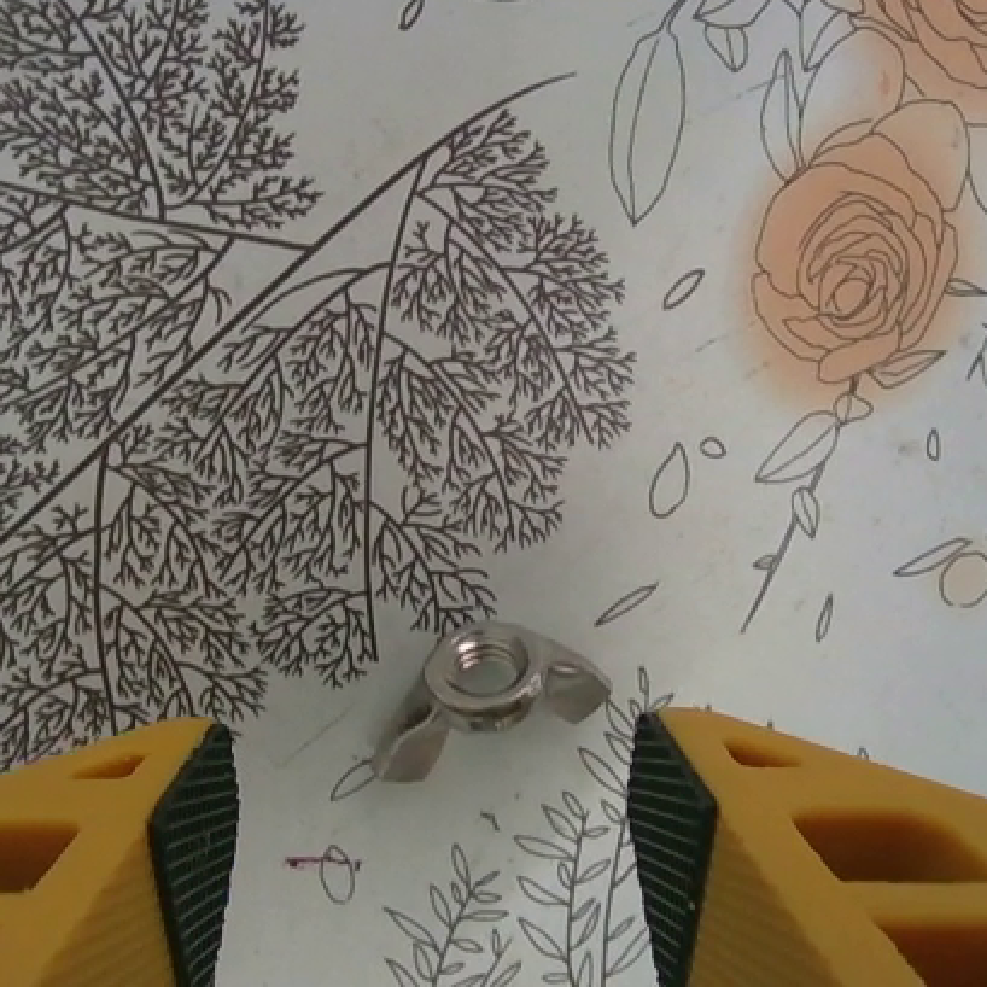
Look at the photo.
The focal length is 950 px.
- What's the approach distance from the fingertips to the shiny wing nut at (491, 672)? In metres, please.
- 0.014 m
